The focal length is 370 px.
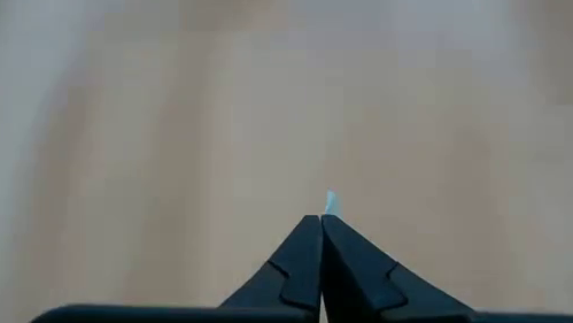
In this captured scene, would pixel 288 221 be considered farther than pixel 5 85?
No

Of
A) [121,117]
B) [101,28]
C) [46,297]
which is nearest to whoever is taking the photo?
[46,297]

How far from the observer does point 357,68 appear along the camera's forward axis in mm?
284

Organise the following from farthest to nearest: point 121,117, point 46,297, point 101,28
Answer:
point 101,28, point 121,117, point 46,297

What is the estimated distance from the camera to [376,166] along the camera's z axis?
254 millimetres

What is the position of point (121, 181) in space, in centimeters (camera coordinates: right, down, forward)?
(-11.6, 1.4, 25.5)

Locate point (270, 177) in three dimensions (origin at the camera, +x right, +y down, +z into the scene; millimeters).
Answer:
(-11, 11, 253)

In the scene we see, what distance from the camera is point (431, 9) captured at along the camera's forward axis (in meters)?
0.30

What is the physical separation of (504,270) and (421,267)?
4.9cm

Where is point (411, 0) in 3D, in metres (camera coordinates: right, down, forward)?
(0.102, -0.131, 0.307)

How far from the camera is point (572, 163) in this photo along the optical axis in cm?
25.0

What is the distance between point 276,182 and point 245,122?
0.169 feet

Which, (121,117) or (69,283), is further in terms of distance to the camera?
(121,117)

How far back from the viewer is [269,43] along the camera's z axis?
0.970 ft

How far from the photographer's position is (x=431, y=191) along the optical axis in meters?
0.25

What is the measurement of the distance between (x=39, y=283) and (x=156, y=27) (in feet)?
0.69

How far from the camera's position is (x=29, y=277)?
231 mm

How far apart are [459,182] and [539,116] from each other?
7.8cm

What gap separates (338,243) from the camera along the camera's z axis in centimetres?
8.4

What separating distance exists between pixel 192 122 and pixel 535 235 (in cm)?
23.9

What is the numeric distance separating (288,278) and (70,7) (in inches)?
13.82

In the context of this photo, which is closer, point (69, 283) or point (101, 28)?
point (69, 283)

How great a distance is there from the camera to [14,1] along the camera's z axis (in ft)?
1.06
